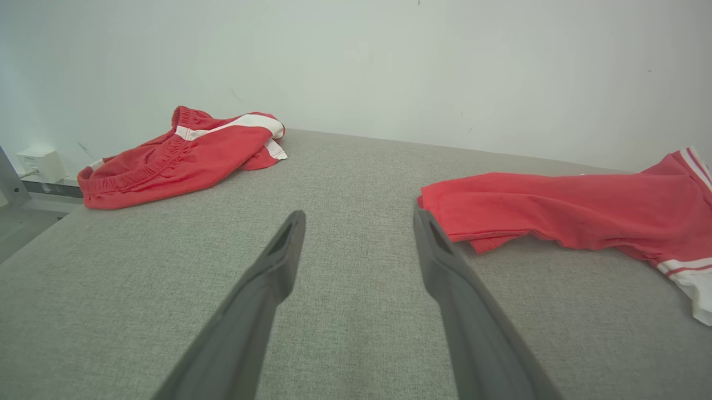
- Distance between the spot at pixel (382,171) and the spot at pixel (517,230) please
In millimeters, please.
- Best guess: 187 millimeters.
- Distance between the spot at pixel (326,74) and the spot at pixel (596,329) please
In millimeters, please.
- Best guess: 649 millimeters.
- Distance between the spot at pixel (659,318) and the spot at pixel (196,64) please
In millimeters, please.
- Best guess: 887 millimeters.
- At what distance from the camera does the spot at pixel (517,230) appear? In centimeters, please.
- 24.4 centimeters or so.
